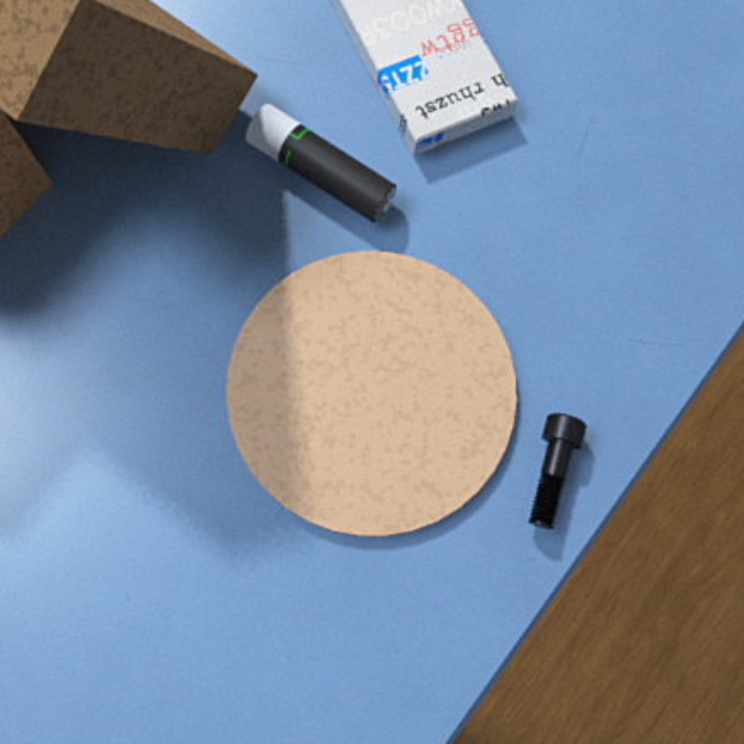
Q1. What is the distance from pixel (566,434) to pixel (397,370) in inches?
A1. 2.1

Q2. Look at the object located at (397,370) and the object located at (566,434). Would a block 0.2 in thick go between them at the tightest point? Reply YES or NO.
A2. YES

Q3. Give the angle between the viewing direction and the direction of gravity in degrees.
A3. 14

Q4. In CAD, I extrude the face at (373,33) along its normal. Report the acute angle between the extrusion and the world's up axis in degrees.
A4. 1

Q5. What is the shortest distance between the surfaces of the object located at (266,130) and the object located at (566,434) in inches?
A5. 3.2

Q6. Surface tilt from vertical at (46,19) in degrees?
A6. 61

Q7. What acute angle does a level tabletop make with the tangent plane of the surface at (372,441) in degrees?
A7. 0

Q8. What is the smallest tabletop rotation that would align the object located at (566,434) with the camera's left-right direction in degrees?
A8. 72

